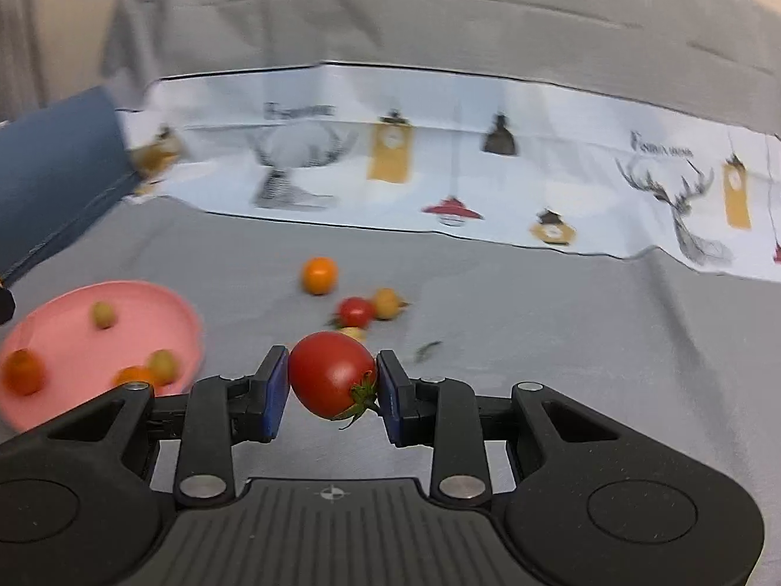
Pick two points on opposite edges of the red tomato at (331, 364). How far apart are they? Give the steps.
Physical size ≈ 2.8 cm
Edge pixels: (331, 331), (331, 419)
Apparent size = 419 - 331 = 88 px
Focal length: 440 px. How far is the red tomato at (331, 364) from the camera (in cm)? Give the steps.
Distance = focal length · physical size / apparent size = 440 · 2.8 / 88 = 14.0 cm
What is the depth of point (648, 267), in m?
0.431
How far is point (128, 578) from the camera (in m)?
0.036
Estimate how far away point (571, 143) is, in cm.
59.6
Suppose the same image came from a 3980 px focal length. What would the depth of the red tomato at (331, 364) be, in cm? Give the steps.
Distance = focal length · physical size / apparent size = 3980 · 2.8 / 88 = 126.6 cm
